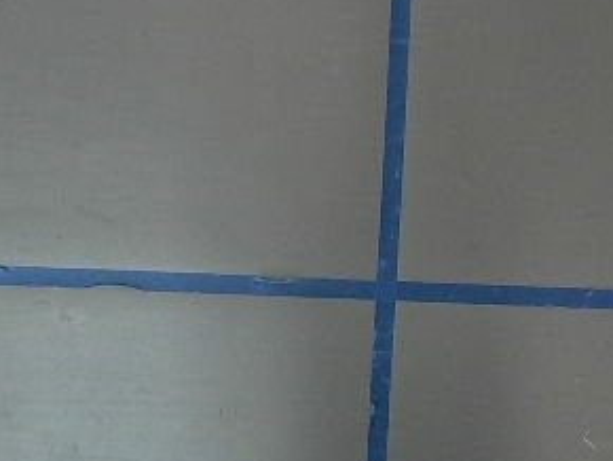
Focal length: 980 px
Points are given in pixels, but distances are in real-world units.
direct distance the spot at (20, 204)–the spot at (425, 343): 210 millimeters
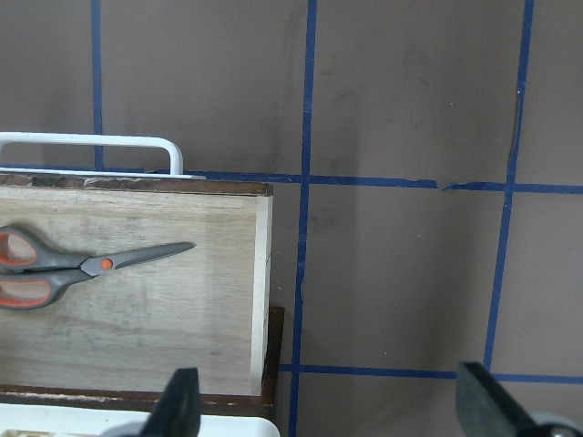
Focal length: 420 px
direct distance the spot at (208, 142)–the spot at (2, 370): 307 millimeters
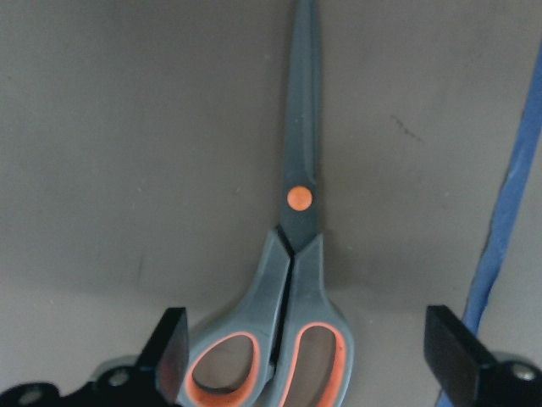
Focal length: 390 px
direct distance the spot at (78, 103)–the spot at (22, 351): 114 millimeters
